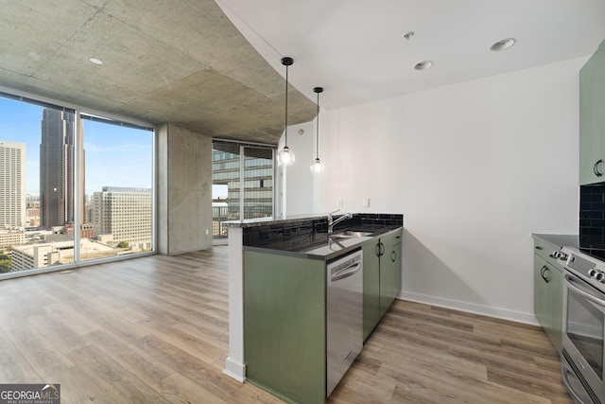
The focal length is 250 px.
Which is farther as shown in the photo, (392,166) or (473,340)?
(392,166)

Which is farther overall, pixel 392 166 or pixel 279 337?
pixel 392 166

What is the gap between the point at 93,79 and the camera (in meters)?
3.63

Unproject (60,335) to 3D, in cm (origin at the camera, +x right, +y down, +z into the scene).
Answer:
(-223, 123, 235)

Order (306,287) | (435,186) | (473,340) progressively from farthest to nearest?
(435,186) → (473,340) → (306,287)

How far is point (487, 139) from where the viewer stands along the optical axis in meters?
2.89

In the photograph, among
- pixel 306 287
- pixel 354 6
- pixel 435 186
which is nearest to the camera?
pixel 306 287

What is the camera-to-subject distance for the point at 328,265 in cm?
153

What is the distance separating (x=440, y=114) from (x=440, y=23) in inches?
50.8

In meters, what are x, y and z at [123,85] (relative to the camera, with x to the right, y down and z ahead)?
(-2.70, -1.76, 3.84)

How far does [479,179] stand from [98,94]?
5696 mm

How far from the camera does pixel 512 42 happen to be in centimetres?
228

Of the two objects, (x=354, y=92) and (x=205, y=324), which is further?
(x=354, y=92)

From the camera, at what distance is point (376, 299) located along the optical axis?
2414 millimetres

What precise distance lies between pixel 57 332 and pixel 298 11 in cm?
357

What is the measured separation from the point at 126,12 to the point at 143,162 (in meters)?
3.95

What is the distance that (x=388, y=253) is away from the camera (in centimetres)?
278

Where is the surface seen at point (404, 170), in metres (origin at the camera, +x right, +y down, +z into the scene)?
(1.35, -0.41, 3.37)

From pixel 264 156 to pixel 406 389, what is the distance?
22.6 ft

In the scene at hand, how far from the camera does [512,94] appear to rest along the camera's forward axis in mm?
2771

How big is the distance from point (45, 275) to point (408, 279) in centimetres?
568

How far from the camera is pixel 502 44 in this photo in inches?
92.6

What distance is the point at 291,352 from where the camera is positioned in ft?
5.24
